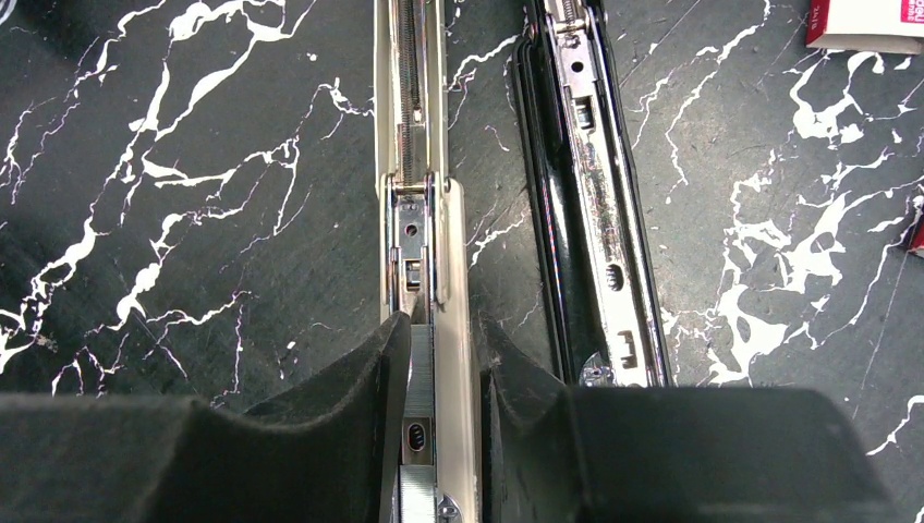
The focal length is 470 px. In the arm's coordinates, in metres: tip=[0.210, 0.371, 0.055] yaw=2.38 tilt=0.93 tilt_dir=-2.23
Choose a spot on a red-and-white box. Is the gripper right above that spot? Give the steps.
Red-and-white box: pixel (877, 26)
Where the gripper would land: (445, 319)
Error right in the image: about 0.149 m
Error up in the image: about 0.100 m
Image right, in the arm's axes = (cos(yaw), sin(yaw)) = (cos(2.38), sin(2.38)) = (-0.724, 0.690)
Image up, in the arm's axes = (-sin(yaw), cos(yaw)) = (-0.690, -0.724)
Move = error right * image right + error up * image up = 0.149 * (-0.724, 0.690) + 0.100 * (-0.690, -0.724) = (-0.177, 0.030) m
Goal = tip + move = (0.210, 0.371) + (-0.177, 0.030) = (0.033, 0.401) m
Distance to move = sqrt((-0.177)^2 + 0.030^2) = 0.180 m
Lined up (within 0.02 m)? 0.180 >= 0.02, so no
